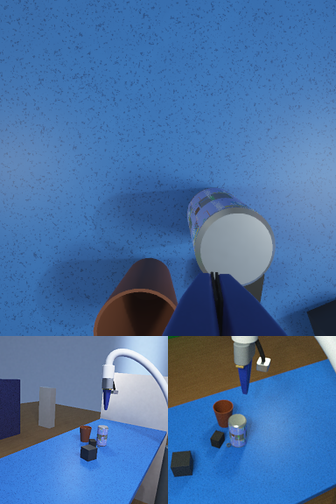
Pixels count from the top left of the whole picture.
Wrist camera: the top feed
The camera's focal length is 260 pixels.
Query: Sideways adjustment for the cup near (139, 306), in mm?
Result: left: 73
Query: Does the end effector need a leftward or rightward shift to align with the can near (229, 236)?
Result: right
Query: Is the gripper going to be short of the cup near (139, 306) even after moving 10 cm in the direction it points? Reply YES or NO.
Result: YES
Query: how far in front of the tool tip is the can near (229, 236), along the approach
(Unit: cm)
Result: 10
